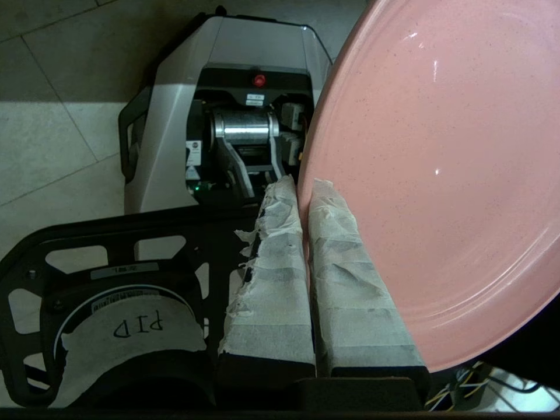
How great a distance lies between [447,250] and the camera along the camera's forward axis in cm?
19.5

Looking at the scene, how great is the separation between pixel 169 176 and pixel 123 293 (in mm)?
615

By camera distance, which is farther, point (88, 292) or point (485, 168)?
point (88, 292)

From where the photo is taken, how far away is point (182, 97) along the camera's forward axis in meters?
0.765

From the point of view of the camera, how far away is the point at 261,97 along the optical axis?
84.1 centimetres

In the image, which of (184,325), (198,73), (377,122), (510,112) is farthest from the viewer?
(198,73)

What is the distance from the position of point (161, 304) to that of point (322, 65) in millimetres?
770

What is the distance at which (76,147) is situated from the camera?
941 mm

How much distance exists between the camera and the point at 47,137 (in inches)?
35.54

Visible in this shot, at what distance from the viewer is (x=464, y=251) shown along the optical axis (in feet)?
0.654

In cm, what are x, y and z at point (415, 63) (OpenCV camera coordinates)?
(5.1, -5.6, 14.5)

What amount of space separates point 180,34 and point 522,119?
28.10 inches

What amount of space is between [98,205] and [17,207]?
0.632ft

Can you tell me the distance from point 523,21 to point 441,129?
0.052 meters

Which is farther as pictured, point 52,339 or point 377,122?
point 52,339

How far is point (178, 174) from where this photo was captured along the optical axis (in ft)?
2.743

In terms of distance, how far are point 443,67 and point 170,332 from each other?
0.644ft

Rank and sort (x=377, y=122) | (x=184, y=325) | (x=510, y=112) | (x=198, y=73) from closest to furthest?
(x=377, y=122) < (x=510, y=112) < (x=184, y=325) < (x=198, y=73)

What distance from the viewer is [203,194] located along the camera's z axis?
97.6cm

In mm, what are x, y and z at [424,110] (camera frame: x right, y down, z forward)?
(60, -41, 159)

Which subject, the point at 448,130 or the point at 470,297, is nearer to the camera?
the point at 448,130

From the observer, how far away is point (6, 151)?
2.873 ft

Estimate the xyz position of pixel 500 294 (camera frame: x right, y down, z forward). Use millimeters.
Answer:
(122, 47, 209)
